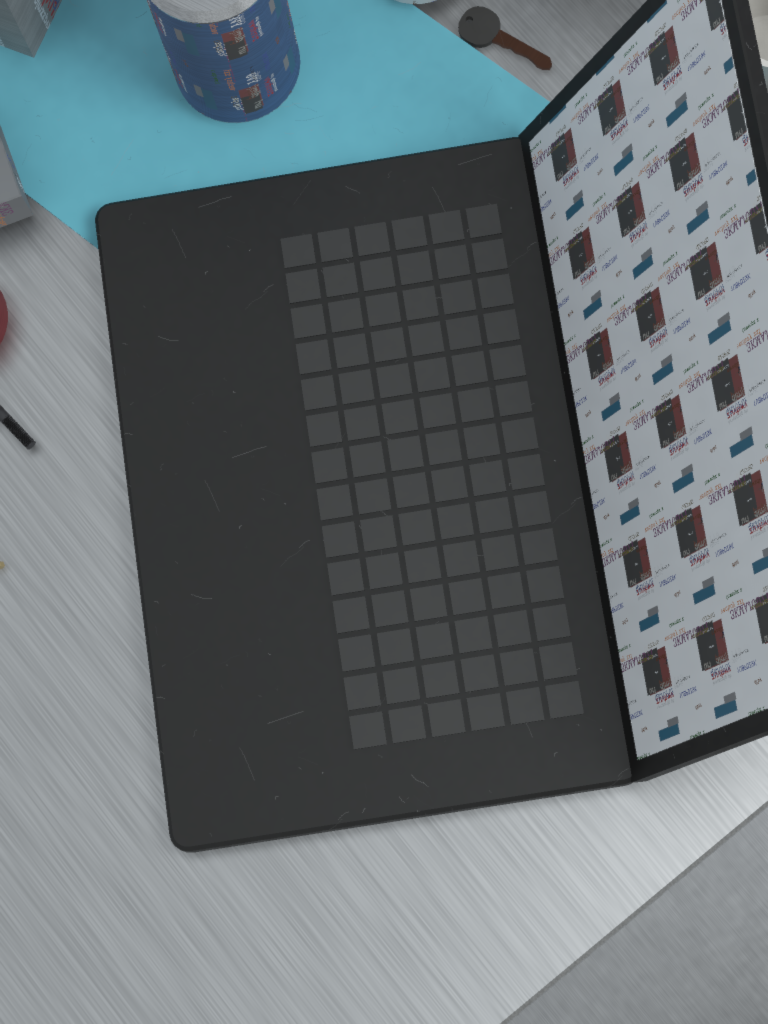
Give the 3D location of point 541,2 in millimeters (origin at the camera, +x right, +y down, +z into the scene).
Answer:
(83, -267, 1153)

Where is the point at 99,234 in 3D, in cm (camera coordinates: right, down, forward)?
(-14.5, -14.2, 112.3)

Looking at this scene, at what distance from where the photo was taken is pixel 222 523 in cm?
108.2

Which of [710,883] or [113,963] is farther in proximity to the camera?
[710,883]

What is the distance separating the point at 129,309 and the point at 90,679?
0.188 meters

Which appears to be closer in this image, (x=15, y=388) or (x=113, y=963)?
(x=113, y=963)

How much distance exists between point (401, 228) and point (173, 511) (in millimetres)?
184

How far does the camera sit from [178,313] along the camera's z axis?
3.642 feet

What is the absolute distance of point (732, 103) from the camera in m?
0.934

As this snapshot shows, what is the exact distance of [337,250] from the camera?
111.2 centimetres

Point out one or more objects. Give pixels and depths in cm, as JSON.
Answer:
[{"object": "key", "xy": [492, 33], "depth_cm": 114.7}]

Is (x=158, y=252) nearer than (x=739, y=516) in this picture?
No

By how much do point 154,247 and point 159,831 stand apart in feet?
0.967

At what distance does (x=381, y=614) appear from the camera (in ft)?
3.493

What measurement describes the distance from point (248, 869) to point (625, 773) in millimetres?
186

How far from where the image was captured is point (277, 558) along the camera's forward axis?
1076mm

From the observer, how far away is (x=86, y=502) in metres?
1.104

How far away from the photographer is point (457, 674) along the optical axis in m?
1.056
